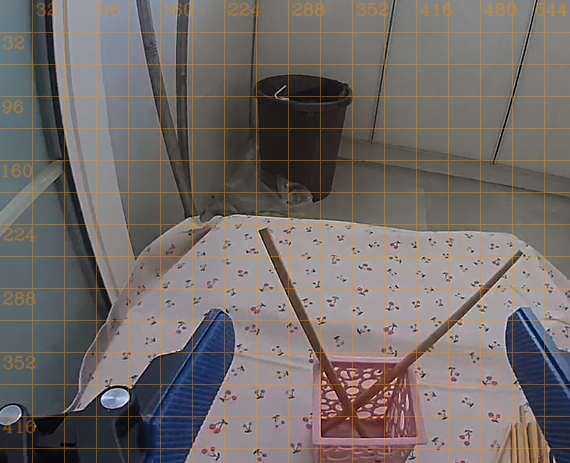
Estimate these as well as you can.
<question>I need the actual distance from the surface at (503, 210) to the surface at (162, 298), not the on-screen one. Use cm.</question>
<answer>104.7 cm.</answer>
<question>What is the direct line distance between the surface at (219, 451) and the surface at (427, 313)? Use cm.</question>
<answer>28.2 cm.</answer>
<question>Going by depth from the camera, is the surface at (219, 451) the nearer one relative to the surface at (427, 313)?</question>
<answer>Yes.</answer>
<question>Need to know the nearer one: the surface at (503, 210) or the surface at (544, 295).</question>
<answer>The surface at (544, 295).</answer>
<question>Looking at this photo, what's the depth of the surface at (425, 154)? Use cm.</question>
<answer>122.6 cm.</answer>
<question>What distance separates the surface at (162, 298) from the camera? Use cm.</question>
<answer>48.5 cm.</answer>
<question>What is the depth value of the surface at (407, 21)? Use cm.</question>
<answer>99.6 cm.</answer>
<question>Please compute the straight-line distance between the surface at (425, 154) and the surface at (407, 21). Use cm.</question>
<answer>43.1 cm.</answer>
